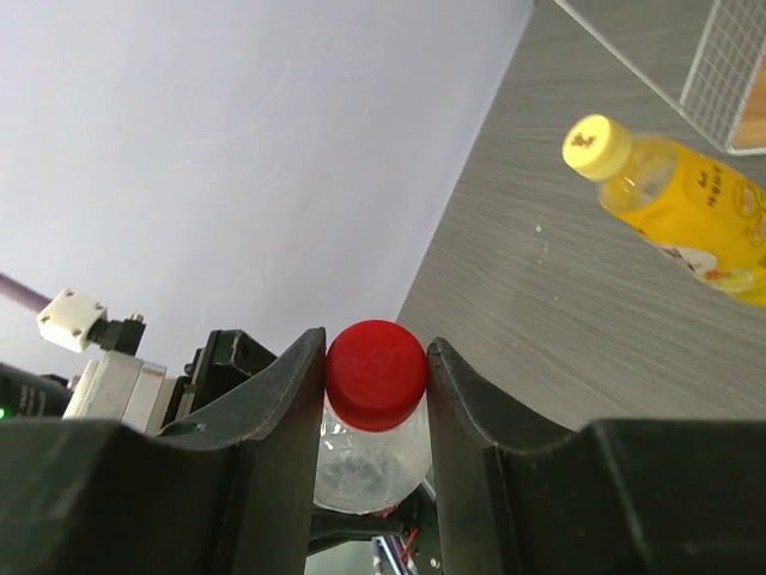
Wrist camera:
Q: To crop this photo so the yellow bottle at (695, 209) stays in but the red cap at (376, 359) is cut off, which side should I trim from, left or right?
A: left
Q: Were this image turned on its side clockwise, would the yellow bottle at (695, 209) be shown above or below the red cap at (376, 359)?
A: below
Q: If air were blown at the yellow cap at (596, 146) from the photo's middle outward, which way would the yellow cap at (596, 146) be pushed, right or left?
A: right
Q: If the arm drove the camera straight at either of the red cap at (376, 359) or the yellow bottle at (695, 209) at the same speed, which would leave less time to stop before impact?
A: the red cap
